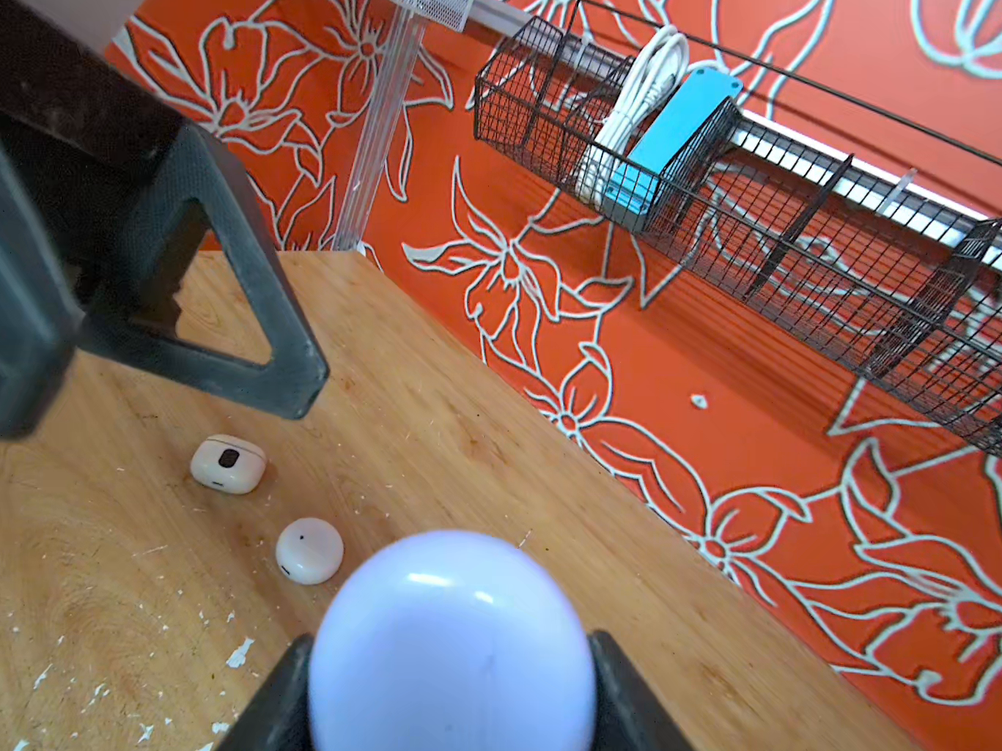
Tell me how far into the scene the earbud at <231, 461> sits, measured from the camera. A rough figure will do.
Approximately 39 cm

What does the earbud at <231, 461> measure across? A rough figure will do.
Approximately 5 cm

